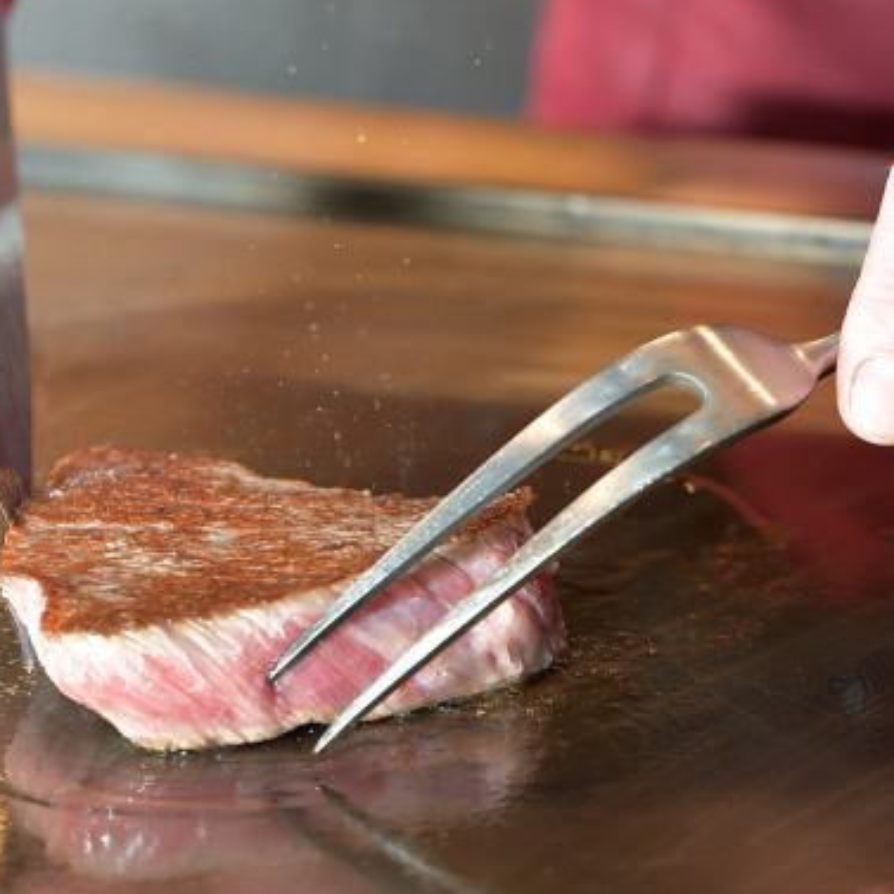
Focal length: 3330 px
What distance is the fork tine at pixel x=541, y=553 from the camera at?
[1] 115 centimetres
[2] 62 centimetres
2
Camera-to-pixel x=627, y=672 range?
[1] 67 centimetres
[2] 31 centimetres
1
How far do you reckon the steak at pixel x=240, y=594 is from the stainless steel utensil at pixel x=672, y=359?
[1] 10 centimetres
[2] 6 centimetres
1
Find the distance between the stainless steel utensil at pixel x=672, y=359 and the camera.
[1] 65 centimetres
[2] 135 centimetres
1
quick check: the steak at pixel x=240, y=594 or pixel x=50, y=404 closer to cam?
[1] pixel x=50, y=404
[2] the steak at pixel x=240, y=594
2
